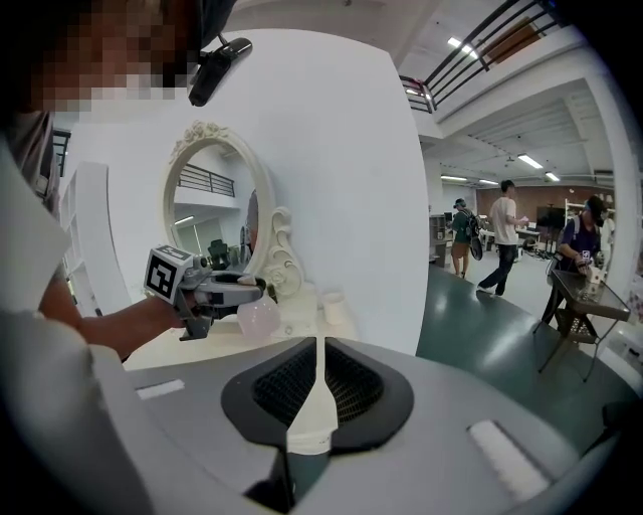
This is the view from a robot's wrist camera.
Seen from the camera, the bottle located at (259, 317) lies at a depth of 24 centimetres.
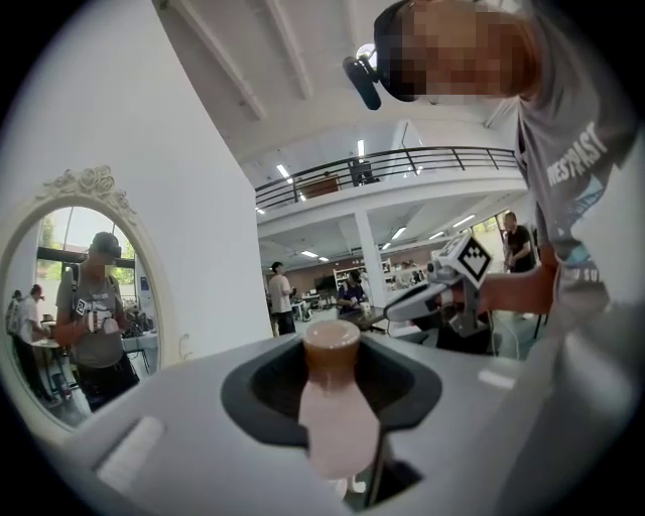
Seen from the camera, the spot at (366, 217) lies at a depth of 250 centimetres.
